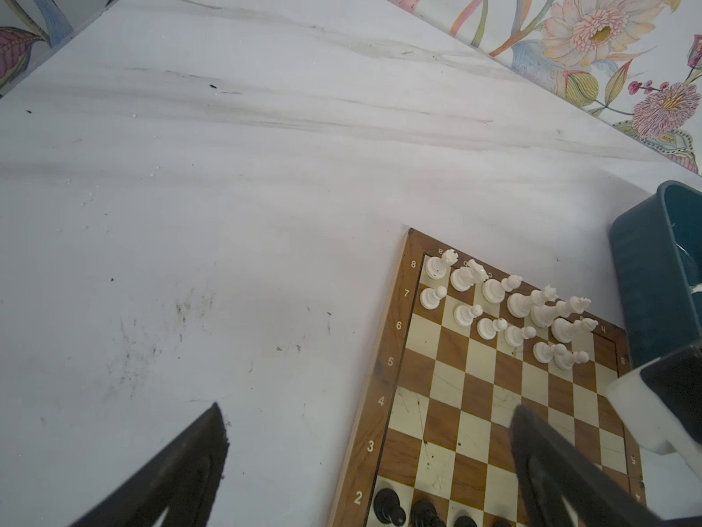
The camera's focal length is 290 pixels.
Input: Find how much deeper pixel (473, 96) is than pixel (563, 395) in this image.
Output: 13.8 centimeters
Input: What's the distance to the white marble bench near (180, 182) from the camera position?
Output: 23.5 centimeters
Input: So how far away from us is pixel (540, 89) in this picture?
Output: 42.3 centimeters
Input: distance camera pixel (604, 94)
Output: 45.2 centimeters
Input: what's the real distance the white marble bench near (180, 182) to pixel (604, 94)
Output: 62.3 centimeters
